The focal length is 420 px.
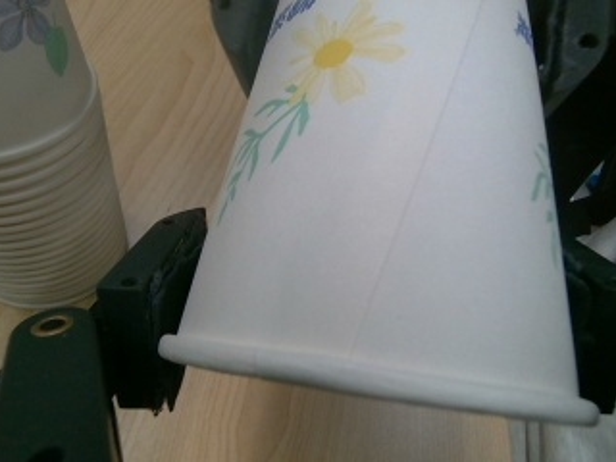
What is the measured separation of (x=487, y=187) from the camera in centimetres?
6.3

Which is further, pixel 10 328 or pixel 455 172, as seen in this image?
pixel 10 328

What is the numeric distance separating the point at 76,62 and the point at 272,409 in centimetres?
16.3

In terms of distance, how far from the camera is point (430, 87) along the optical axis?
0.216 feet

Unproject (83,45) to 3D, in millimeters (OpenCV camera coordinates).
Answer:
(-170, -141, 313)

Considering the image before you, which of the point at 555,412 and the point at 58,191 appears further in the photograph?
the point at 58,191

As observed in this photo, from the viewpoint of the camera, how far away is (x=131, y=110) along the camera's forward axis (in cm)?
28.6

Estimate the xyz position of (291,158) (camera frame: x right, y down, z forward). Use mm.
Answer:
(-3, -12, 68)

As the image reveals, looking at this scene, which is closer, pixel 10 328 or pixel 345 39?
pixel 345 39

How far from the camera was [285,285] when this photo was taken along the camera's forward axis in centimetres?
6.1

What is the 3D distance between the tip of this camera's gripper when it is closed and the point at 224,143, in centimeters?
19.9

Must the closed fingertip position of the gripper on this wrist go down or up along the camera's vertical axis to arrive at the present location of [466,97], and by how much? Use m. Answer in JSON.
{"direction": "up", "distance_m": 0.023}

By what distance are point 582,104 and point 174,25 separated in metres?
0.32

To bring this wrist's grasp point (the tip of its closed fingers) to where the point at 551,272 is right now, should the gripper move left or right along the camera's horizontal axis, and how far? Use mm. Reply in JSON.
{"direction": "right", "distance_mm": 29}

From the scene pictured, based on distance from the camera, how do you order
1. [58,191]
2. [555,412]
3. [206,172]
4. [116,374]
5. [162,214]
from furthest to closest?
[206,172] > [162,214] > [58,191] > [116,374] > [555,412]

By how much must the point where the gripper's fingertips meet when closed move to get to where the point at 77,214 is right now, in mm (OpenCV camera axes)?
(-101, -9, 54)

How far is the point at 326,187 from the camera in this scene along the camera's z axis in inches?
2.51

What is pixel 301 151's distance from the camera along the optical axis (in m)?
0.07

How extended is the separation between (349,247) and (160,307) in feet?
0.12

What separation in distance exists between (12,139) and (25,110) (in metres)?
0.01

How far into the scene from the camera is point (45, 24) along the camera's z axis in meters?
0.12

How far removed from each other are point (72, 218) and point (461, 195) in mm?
155

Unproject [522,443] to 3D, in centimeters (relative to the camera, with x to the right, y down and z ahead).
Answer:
(11.0, 10.9, 21.4)

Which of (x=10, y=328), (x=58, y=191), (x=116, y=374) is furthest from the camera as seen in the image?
(x=10, y=328)

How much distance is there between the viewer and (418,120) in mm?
64

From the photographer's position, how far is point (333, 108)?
6.7cm
